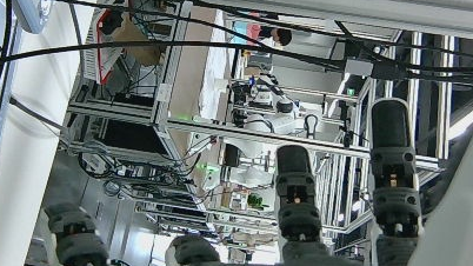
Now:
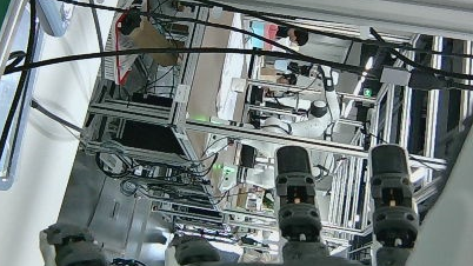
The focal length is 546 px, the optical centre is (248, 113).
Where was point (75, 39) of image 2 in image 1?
[54, 37]
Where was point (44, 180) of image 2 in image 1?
[23, 177]
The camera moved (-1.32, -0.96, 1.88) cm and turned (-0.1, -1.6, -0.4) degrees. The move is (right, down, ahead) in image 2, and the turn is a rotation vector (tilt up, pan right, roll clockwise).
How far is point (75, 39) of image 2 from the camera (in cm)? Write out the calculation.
Match in image 1: (54, 37)
Lens distortion: small
Without the rotation = (54, 37) rotated by (0.1, 1.6, 0.4) degrees = (71, 35)
Parallax in x = 71 - 75 = -4 px, too small to triangulate
Estimated depth ≈ 106.3 cm
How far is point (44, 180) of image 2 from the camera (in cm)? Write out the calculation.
Match in image 1: (23, 177)
Lens distortion: small
Without the rotation = (23, 177) rotated by (0.1, 1.6, 0.4) degrees = (40, 174)
Parallax in y = 174 - 180 = -6 px, too small to triangulate
Estimated depth ≈ 103.4 cm
